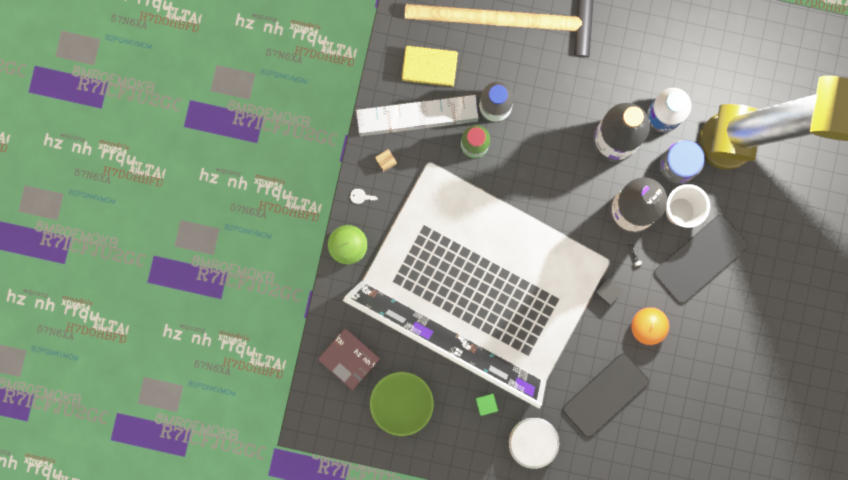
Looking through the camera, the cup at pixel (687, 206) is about 3.37 m away.
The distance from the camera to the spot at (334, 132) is 4.15 m.
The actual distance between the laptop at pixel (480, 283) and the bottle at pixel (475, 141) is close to 0.25 m.
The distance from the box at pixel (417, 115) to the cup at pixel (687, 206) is 0.49 m.
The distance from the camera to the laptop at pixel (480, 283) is 3.35 m.
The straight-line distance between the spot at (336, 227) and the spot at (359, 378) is 0.26 m.
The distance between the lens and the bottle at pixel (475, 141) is 3.27 m.
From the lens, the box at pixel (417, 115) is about 3.34 m away.
